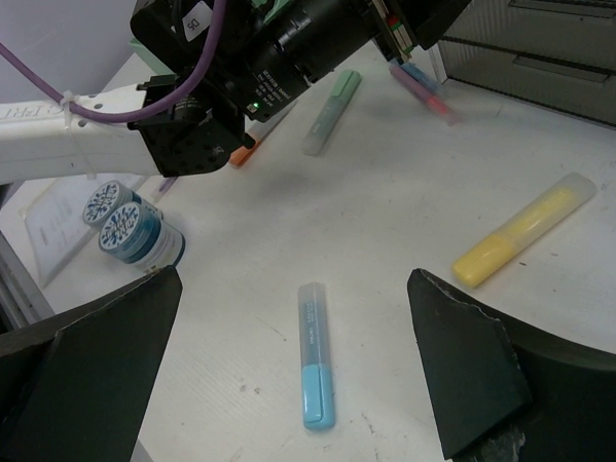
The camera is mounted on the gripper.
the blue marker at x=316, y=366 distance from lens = 12.3in.
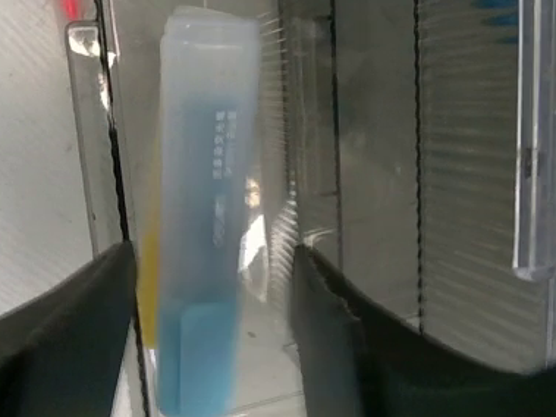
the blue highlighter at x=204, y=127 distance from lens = 6.7in.
